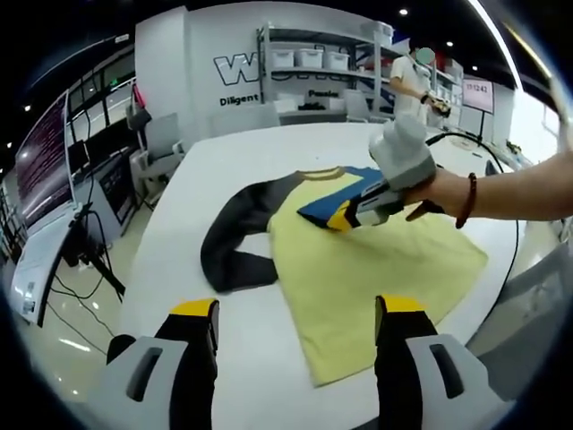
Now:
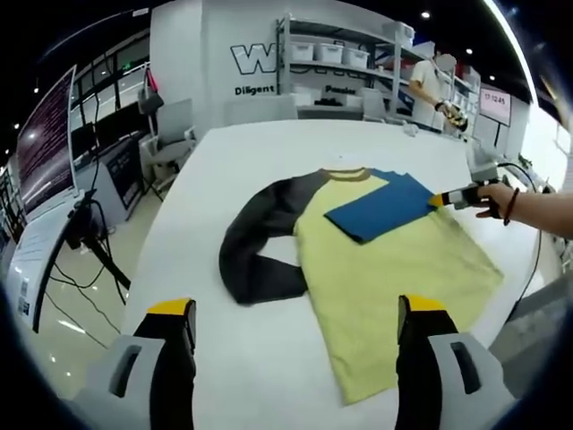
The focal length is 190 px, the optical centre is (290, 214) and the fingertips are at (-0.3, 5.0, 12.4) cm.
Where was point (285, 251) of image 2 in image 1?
[259, 246]
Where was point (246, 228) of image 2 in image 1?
[225, 227]
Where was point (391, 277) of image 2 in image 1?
[365, 264]
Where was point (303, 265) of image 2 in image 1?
[275, 257]
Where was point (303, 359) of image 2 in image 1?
[276, 343]
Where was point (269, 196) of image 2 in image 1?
[245, 198]
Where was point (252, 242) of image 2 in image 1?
[230, 239]
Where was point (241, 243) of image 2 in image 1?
[220, 240]
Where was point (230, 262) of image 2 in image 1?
[210, 258]
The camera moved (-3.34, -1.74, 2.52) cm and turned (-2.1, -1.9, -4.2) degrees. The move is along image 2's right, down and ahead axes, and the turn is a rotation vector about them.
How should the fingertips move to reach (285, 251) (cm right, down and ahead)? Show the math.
In image 1: (259, 246)
Lens distortion: small
With the camera's turn undone = (259, 246) rotated by (2.1, 1.9, 4.2) degrees = (264, 237)
Parallax in x = 264 - 285 = -21 px
Pixels from centre = 264 - 290 = -26 px
Depth = (focal length * move right - pixels from centre * move ahead) / parallax = (190 * (-3.34) - (-26) * 2.52) / (-21) = (-634.6 - (-65.52)) / (-21) = -569.08 / (-21) = 27.1 cm
Right of the camera = (x - centre x) * depth / focal length = (285 - 290) * 27.1 / 190 = -0.7 cm
Down from the camera = (y - centre y) * depth / focal length = (251 - 214) * 27.1 / 190 = 5.3 cm
From the fingertips = (right, down, depth) - fingertips = (-0.7, 5.3, 27.1) - (-0.3, 5.0, 12.4) = (-0.4, 0.3, 14.7) cm
Between the fingers? no
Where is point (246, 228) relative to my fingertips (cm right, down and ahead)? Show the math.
In image 1: (225, 227)
Lens distortion: too large to triangulate
Estimated depth ≈ 26.5 cm
Right of the camera ≈ -6.3 cm
Down from the camera ≈ 2.0 cm
From the fingertips = (right, down, depth) - fingertips = (-6.3, 2.0, 26.5) - (-0.3, 5.0, 12.4) = (-6.0, -3.0, 14.1) cm
Between the fingers? no
